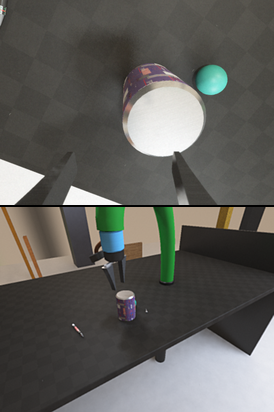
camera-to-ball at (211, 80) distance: 8.5 inches
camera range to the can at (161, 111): 5.8 inches
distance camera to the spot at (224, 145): 11.7 inches
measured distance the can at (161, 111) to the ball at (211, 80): 4.2 inches
